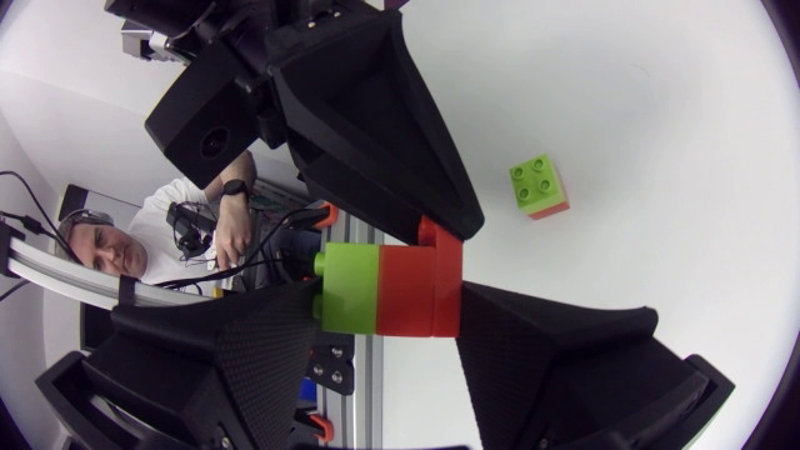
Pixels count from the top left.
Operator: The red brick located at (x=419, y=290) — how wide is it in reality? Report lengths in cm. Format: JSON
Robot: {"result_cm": 2.1}
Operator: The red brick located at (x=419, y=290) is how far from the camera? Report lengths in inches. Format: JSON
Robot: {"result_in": 4.2}
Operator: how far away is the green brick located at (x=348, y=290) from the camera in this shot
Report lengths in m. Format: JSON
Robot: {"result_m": 0.107}
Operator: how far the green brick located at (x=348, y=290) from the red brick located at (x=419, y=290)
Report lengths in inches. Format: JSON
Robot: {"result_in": 1.1}
